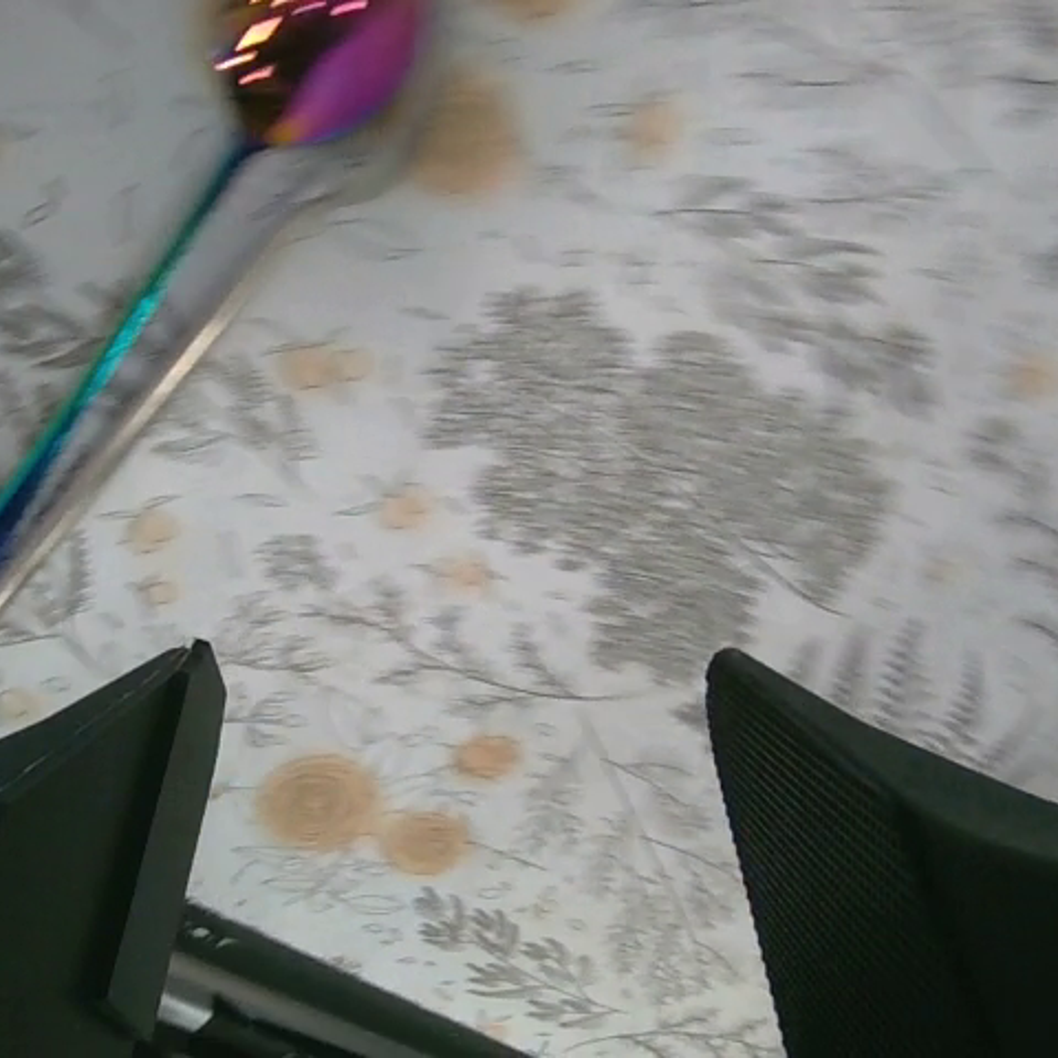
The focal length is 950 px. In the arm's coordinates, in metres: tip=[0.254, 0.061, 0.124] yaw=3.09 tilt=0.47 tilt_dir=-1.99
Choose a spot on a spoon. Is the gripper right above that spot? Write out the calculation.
Spoon: pixel (314, 60)
Going straight down, the gripper lands at: (382, 426)
Offset right in the image ≈ -0.014 m
Offset up in the image ≈ 0.087 m
Image right, in the arm's axes = (cos(yaw), sin(yaw)) = (cos(3.09), sin(3.09)) = (-0.999, 0.052)
Image up, in the arm's axes = (-sin(yaw), cos(yaw)) = (-0.052, -0.999)
Move = offset right × image right + offset up × image up = -0.014 × (-0.999, 0.052) + 0.087 × (-0.052, -0.999) = (0.009, -0.088) m
Goal = tip + move = (0.254, 0.061) + (0.009, -0.088) = (0.263, -0.027) m
Distance to move = √(0.009² + (-0.088)²) = 0.088 m
Lined up (within 0.02 m)? 0.088 ≥ 0.02, so no
